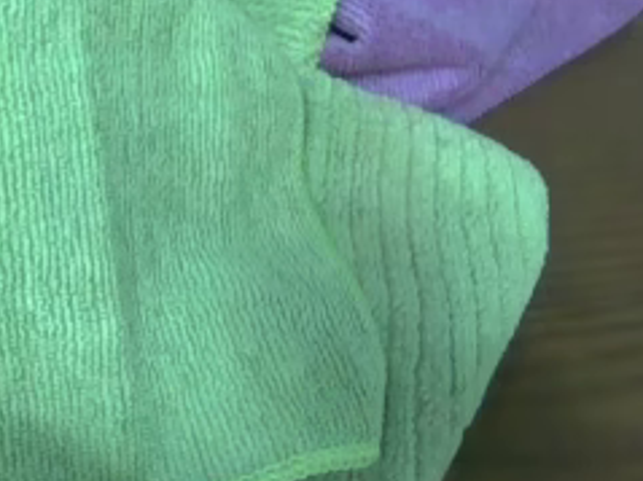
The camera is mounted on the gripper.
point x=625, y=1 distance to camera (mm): 335
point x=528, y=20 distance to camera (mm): 304
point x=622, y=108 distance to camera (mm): 313
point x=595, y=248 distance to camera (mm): 273
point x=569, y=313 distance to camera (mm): 256
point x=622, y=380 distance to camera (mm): 247
